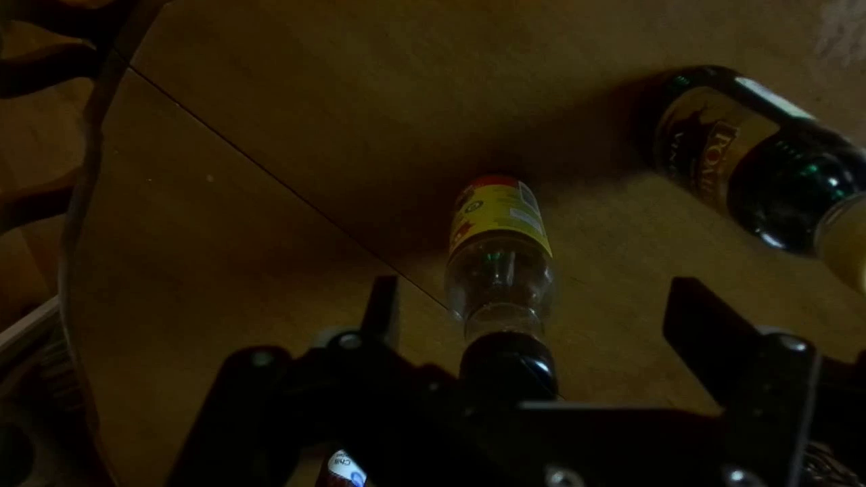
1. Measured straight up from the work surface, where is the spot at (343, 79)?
0.0 cm
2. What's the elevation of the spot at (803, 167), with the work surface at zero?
16.8 cm
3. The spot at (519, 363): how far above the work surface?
19.7 cm
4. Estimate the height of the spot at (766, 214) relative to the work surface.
17.0 cm
